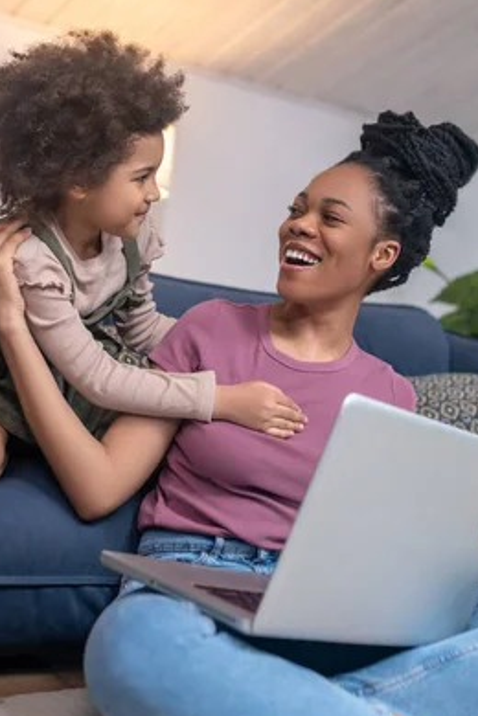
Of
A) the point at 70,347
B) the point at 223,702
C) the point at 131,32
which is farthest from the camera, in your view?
the point at 131,32

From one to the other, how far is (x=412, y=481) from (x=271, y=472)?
315mm

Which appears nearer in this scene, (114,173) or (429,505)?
(429,505)

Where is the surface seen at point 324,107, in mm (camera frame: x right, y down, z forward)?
(497, -1458, 6766)

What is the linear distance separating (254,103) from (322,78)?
41 cm

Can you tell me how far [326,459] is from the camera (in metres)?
1.13

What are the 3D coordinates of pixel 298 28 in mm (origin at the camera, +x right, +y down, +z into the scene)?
(310, -1714, 6026)

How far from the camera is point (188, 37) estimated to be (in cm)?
593

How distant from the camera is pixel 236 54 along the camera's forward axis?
617 cm

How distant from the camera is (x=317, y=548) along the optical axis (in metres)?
1.15

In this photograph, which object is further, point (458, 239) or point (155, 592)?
point (458, 239)

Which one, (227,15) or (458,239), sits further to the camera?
(458,239)

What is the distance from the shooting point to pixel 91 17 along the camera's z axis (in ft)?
18.4

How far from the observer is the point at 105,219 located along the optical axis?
5.31 ft

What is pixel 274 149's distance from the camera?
6.56m

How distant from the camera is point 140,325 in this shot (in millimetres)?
1878

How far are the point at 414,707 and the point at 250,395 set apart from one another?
0.43 meters

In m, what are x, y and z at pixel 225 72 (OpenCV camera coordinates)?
(-0.08, -1.56, 6.34)

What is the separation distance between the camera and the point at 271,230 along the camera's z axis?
21.4 feet

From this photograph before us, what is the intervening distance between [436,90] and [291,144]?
0.90m

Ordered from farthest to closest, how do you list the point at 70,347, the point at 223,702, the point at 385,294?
1. the point at 385,294
2. the point at 70,347
3. the point at 223,702

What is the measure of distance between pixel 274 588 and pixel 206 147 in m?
5.30

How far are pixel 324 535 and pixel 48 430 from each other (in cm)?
48
